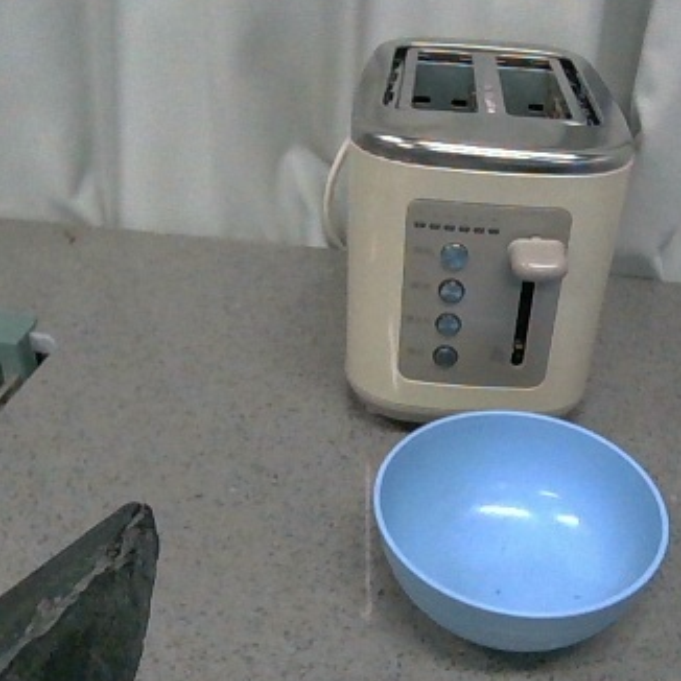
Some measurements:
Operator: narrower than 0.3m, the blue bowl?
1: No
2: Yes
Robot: 2
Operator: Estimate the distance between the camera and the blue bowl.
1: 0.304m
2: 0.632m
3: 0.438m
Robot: 3
